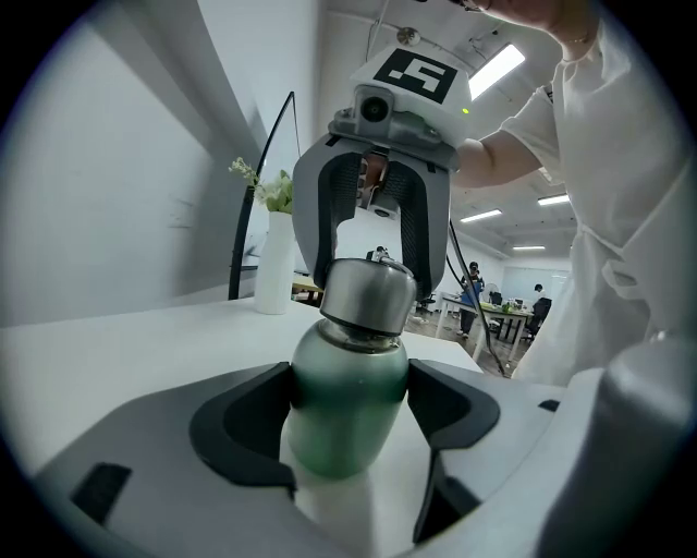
Operator: Find the distance between the small green bottle at pixel <346, 398> and the surface at <208, 233>. Measure in centimetres.
Robot: 103.7
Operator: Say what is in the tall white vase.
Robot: green leaves and pale flowers
Operator: Is the surface at <353, 355> or the surface at <208, 233> the nearer one?
Robot: surface at <353, 355>
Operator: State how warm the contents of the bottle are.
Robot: I can't tell the temperature of the bottle's contents from a photo.
Operator: Estimate the camera's range to the small green bottle at pixel <346, 398>. Measure in centimetres.
Robot: 8.0
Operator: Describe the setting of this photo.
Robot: It is an indoor room with pale walls, bright ceiling lights and desks in the background.
